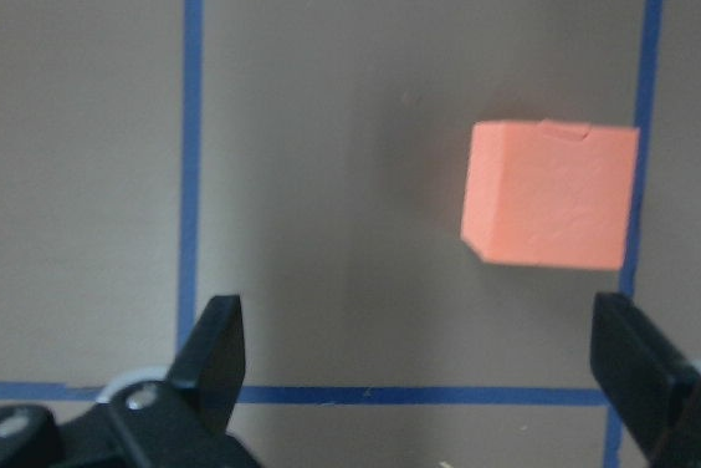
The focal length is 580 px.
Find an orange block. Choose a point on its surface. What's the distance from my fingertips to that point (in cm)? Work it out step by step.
Where the fingertips would meet: pixel (416, 308), depth ≈ 15.9 cm
Orange block: pixel (547, 182), depth ≈ 25.1 cm
Forward = object depth − fingertip depth = 25.1 − 15.9 = 9.2 cm
Right of the fingertips ≈ 6.3 cm
Down from the fingertips ≈ -3.2 cm
Straight-line distance = √(forward² + right² + down²) = √(9.2² + 6.3² + (-3.2)²) = 11.6 cm
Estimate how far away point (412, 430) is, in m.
0.32
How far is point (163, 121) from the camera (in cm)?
30.2
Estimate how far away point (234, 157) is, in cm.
30.4
